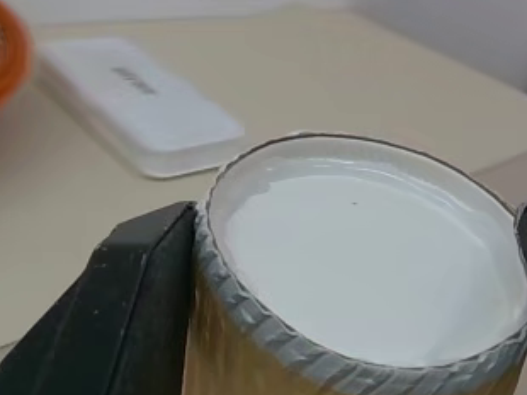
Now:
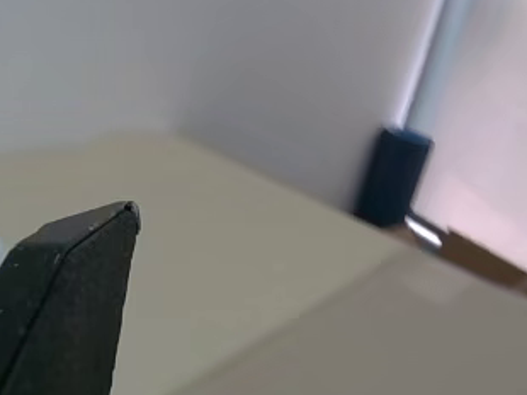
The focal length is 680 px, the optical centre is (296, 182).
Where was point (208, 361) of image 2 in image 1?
hidden
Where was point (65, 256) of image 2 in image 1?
on the gripper
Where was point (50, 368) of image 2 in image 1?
on the gripper
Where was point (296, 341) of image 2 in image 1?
hidden
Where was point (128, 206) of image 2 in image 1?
on the gripper
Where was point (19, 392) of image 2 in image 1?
on the gripper
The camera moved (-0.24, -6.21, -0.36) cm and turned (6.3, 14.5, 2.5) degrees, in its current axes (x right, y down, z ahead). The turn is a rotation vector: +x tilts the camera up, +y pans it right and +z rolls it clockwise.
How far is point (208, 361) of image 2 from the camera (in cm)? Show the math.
Same point in image 1: hidden, so can't triangulate
Depth by eye: about 49.1 cm
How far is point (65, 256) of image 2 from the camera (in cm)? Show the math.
Same point in image 1: it moves with the camera, so can't triangulate
Depth by eye: about 7.5 cm
